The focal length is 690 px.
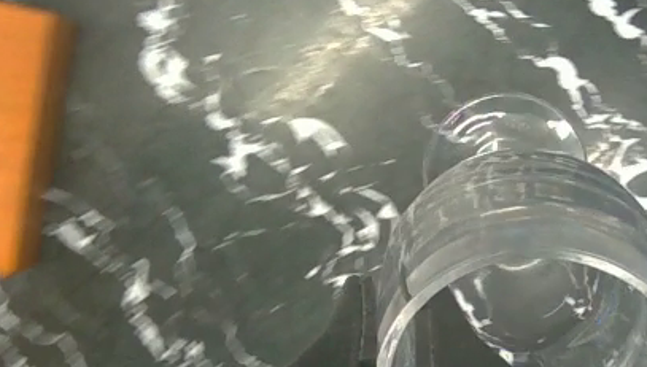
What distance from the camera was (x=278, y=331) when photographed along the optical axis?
0.34 metres

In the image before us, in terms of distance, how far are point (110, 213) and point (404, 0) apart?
0.17 m

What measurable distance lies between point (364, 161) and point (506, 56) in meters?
0.08

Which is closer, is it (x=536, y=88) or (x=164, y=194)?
(x=536, y=88)

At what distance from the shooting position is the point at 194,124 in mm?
331

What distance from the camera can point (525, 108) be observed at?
0.31 metres

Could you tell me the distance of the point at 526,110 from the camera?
307 mm

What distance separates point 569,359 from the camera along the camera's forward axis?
146 mm

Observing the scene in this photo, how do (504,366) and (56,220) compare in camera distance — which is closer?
(504,366)

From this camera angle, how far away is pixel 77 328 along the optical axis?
353mm

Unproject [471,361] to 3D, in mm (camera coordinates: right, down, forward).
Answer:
(20, 24, 92)

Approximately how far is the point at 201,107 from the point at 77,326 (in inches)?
4.95

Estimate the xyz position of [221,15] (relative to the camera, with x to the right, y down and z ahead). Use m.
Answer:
(-0.045, -0.076, 0.322)

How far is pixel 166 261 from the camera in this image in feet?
1.12

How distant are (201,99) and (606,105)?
186 mm

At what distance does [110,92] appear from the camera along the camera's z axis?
335 mm

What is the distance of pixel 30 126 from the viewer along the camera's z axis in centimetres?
32.1

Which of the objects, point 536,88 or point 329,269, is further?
point 329,269

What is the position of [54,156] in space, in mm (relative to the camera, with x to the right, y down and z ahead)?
(-125, -12, 342)

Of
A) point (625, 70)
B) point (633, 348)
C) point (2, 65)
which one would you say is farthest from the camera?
point (2, 65)

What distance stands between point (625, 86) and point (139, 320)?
0.840 feet

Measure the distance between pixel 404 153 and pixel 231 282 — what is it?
0.10 m

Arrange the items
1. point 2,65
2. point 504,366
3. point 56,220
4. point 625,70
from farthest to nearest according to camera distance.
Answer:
point 56,220, point 2,65, point 625,70, point 504,366
